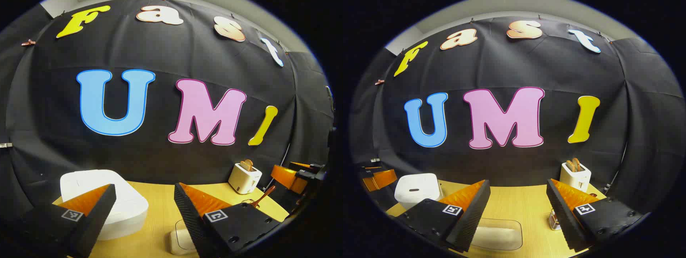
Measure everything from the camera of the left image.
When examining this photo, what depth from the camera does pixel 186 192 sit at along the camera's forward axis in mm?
116

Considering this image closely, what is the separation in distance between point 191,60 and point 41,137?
2.942 ft

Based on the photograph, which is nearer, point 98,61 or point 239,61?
point 98,61

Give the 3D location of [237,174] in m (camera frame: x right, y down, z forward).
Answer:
(0.420, 0.306, 0.660)

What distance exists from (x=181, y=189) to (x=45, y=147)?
78.0cm

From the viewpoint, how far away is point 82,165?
1.761ft

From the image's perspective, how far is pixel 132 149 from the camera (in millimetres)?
548

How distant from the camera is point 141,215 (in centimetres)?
25.0

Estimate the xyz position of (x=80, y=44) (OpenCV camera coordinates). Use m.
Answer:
(-0.385, -0.452, 0.343)

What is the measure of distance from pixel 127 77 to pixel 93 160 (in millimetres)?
481

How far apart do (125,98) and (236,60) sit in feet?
1.94

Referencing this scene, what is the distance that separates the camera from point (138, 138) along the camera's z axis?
535 millimetres

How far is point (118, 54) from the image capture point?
0.41 meters

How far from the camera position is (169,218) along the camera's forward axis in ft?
1.33

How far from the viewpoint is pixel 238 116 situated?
56.8 centimetres

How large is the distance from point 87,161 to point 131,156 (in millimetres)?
249

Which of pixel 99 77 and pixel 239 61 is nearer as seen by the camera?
pixel 99 77

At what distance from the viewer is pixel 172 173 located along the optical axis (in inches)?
25.13

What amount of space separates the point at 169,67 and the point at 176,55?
0.248 feet

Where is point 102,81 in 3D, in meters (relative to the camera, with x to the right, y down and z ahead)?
(-0.271, -0.225, 0.423)
